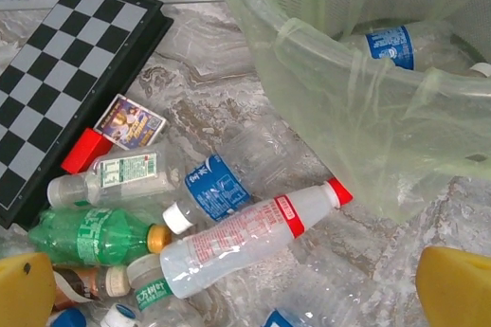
Along the horizontal axis, is the end effector right of the blue-labelled bottle at pixel (391, 46)? Reply YES or NO.
Answer: NO
I need the blue-labelled bottle at pixel (391, 46) at the bin at pixel (305, 61). Do I move it left or right in the picture?
Answer: left
which is farther from the gripper fingertips, the red-capped bottle at pixel (249, 242) or the red block at pixel (85, 152)?
Answer: red block
Looking from the red-capped bottle at pixel (249, 242) in the image, is the blue-labelled bottle at pixel (391, 46) up or down?
Answer: up
in the image, relative to the red-capped bottle at pixel (249, 242), is the card left or right?
Answer: left
Looking at this image, if the gripper moves 20 centimeters forward, will the fingertips travel beyond the bin at pixel (305, 61)? Reply YES or NO.
Answer: YES
Picture the gripper moving 50 centimeters forward the way it points: would its fingertips end up past the card? Reply YES or NO.
Answer: YES
